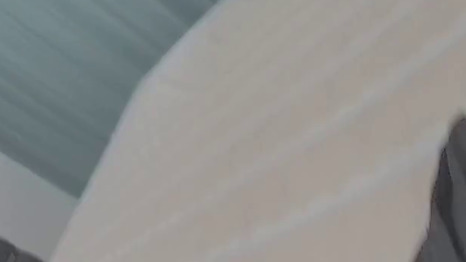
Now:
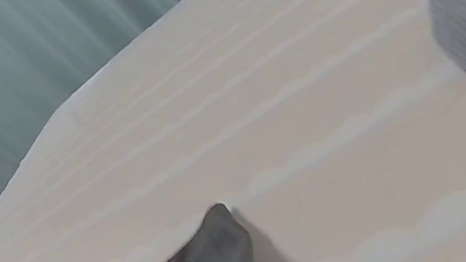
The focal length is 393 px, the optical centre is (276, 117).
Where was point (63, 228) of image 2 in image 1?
[216, 183]
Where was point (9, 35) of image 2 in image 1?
[80, 18]
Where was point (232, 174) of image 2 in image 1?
out of view
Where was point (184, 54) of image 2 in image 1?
out of view
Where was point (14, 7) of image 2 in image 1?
out of view
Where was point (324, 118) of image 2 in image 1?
out of view
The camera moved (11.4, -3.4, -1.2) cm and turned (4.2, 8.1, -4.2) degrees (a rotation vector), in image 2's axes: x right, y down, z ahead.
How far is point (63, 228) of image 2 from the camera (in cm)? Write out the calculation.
In image 1: (216, 183)
Lens distortion: too large to triangulate
Estimated depth ≈ 39.9 cm
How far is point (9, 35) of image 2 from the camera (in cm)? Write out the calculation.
In image 1: (80, 18)
Lens distortion: too large to triangulate
Estimated depth ≈ 143.3 cm
